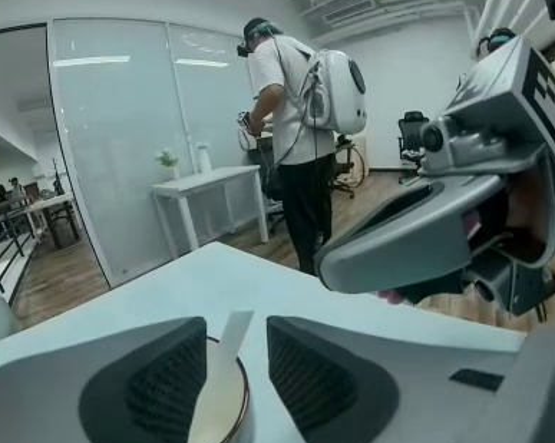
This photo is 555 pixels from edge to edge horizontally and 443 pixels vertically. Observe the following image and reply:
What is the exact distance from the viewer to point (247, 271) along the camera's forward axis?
35.0cm

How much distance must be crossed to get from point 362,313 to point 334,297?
4.1 cm

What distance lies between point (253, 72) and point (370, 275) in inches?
108.95

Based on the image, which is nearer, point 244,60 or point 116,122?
point 116,122

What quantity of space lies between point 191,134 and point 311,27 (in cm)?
346.8

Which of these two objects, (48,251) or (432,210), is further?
(48,251)

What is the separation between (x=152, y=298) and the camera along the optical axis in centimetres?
28.1

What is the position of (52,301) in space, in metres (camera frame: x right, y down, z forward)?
(-1.812, 0.725, 1.163)

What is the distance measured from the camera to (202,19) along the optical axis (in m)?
1.632

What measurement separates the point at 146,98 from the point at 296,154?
138.5 centimetres

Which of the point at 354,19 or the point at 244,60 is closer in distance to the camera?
the point at 244,60

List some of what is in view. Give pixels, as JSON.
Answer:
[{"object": "pale flat straw", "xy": [221, 374]}]

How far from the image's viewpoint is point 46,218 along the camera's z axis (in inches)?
76.58

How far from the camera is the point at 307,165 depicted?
3.491 feet

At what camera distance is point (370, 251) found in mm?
99

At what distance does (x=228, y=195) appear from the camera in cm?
216.5

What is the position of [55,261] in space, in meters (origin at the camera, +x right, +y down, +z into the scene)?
(-2.607, 0.546, 1.761)

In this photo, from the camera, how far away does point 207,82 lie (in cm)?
182.5
